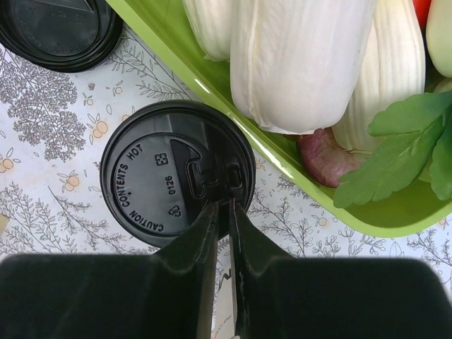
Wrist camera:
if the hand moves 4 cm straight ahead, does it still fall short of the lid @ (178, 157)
No.
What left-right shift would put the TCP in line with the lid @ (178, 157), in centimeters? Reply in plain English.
Roughly 2.4 cm to the left for the lid @ (178, 157).
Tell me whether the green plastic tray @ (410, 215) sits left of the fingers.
No.
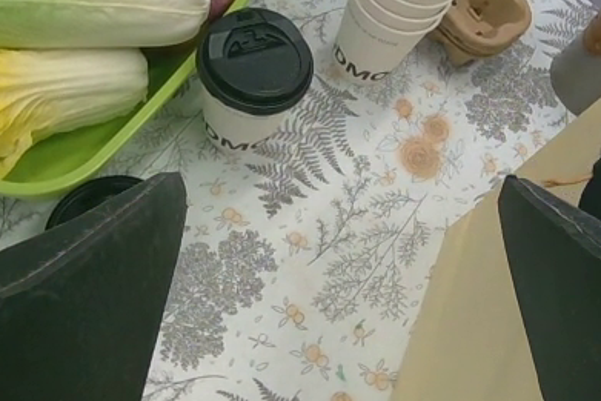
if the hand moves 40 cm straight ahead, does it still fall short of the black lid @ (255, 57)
No.
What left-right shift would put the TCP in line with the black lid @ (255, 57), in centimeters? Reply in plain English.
Roughly 6.9 cm to the left for the black lid @ (255, 57).
